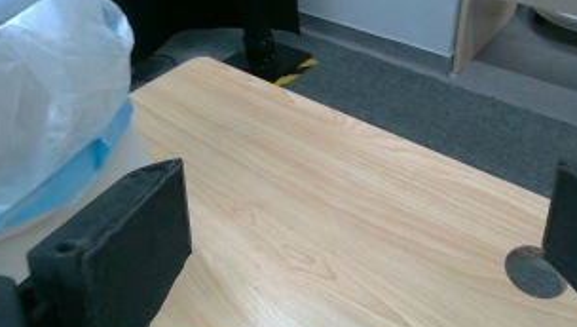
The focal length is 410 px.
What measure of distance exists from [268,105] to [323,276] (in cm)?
26.1

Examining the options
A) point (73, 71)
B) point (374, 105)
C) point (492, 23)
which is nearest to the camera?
point (73, 71)

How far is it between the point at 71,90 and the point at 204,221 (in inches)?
8.43

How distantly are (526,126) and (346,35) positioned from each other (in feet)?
2.81

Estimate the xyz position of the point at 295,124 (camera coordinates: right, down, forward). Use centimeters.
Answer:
(0.9, -4.8, 51.0)

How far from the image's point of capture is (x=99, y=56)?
248 mm

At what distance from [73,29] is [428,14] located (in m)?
1.46

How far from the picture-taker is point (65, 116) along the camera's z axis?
23.5cm

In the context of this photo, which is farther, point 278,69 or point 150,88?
point 278,69

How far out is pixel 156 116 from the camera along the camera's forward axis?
22.06 inches

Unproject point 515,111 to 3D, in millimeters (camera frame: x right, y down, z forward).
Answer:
(776, -178, 1332)

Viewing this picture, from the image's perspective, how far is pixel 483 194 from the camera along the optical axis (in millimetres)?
392

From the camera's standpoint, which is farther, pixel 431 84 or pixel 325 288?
pixel 431 84

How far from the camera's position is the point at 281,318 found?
33.7 cm

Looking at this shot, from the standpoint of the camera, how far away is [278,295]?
0.35m

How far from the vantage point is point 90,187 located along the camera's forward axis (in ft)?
0.94

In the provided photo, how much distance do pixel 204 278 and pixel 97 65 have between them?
0.20 m

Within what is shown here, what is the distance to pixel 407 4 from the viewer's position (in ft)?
4.91

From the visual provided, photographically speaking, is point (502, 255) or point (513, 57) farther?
point (513, 57)

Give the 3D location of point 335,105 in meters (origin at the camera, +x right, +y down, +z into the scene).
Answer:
(0.174, -0.214, 1.506)

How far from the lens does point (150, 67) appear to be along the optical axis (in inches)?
71.30

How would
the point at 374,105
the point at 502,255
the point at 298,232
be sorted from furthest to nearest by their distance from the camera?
1. the point at 374,105
2. the point at 298,232
3. the point at 502,255

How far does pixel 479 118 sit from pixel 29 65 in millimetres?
1365
